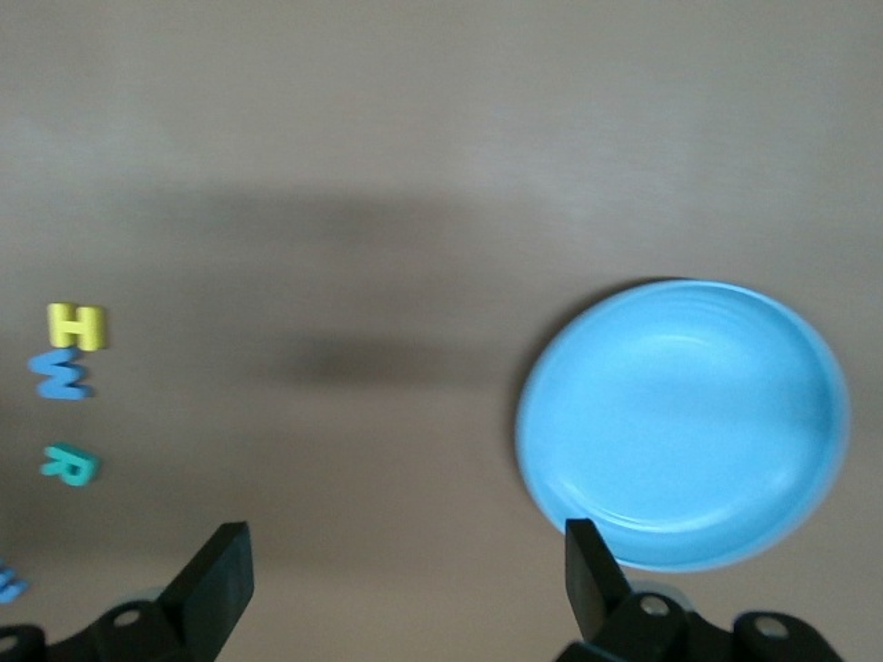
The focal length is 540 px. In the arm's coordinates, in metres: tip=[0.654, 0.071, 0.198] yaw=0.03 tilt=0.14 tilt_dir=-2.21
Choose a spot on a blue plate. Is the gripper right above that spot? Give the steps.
Blue plate: pixel (685, 407)
Spot straight below the gripper: (451, 354)
Gap right in the image: about 0.154 m
Gap up in the image: about -0.034 m
Image right, in the arm's axes = (cos(yaw), sin(yaw)) = (cos(0.03), sin(0.03)) = (1.000, 0.030)
Image up, in the arm's axes = (-sin(yaw), cos(yaw)) = (-0.030, 1.000)
Move = gap right * image right + gap up * image up = 0.154 * (1.000, 0.030) + (-0.034) * (-0.030, 1.000) = (0.155, -0.029) m
New position = tip + move = (0.654, 0.071) + (0.155, -0.029) = (0.809, 0.042) m
Distance to move = sqrt(0.155^2 + (-0.029)^2) = 0.158 m
Lined up (within 0.02 m)? 0.158 >= 0.02, so no
